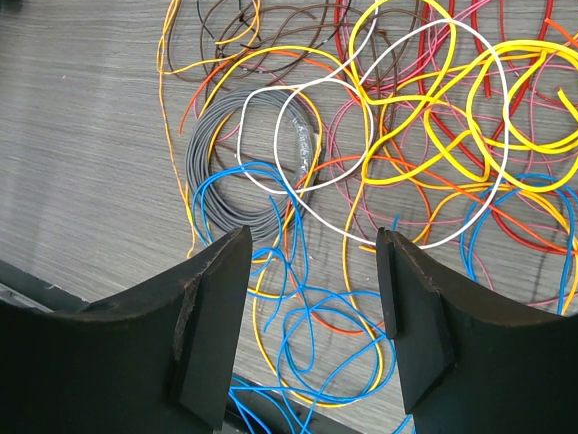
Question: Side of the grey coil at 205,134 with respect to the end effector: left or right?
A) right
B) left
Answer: B)

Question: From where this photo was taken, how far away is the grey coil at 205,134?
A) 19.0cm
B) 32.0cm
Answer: B)

